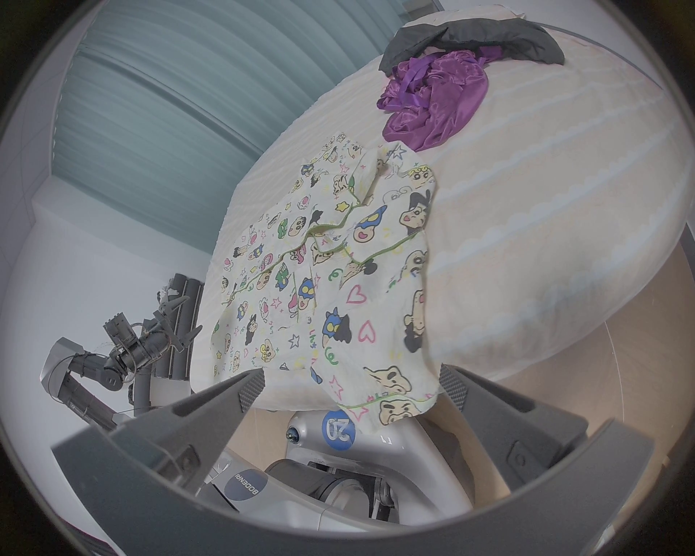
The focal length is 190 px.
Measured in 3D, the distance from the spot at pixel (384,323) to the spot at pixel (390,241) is 9.5 centimeters.
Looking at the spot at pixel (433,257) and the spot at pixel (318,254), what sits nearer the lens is the spot at pixel (433,257).
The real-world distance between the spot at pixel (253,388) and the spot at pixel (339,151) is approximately 43.6 centimeters.
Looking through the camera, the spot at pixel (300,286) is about 29.7 centimeters away.
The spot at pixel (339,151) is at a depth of 36.2 centimeters.
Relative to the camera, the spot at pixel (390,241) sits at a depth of 21.4 centimeters.
